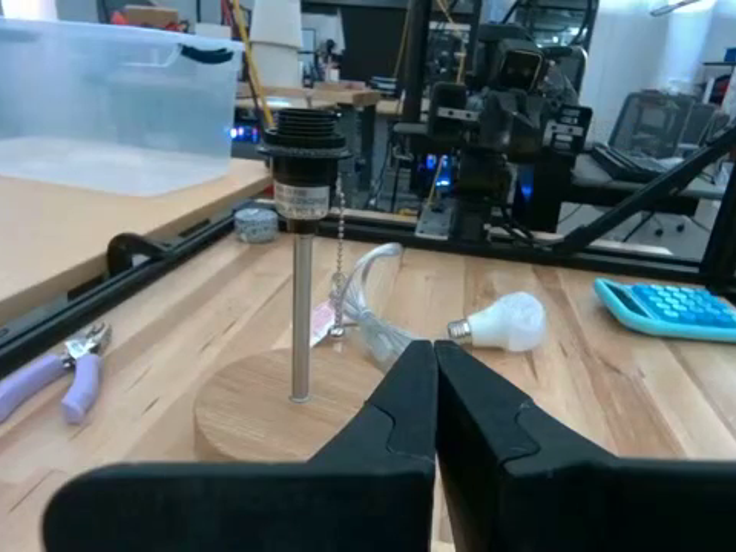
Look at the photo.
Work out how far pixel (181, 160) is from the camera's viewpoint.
86.1 cm

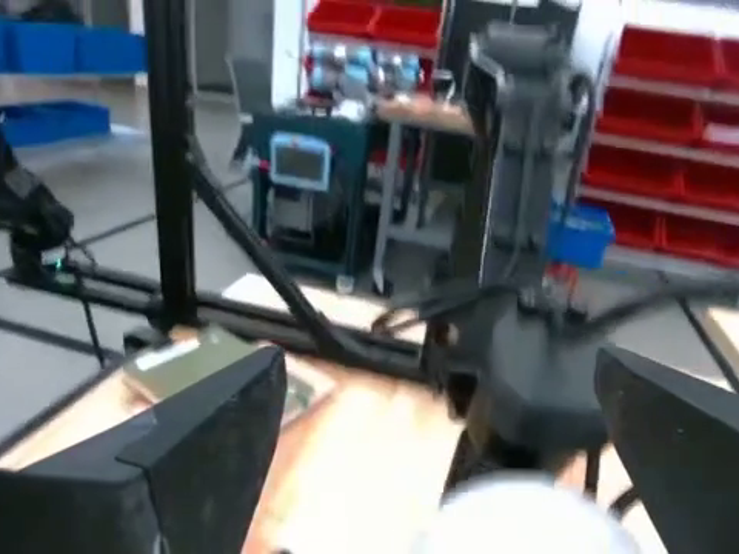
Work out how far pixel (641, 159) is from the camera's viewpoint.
280.5 cm

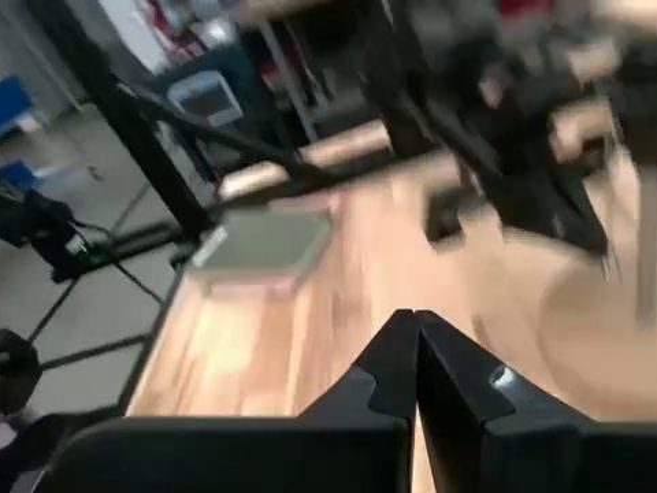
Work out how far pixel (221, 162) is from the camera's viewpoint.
259.5 cm

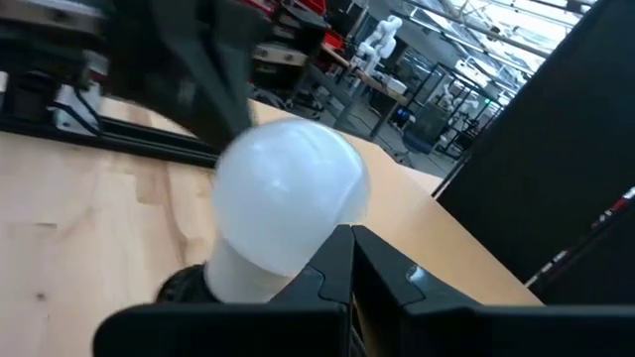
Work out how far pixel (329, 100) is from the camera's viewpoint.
373.5 cm

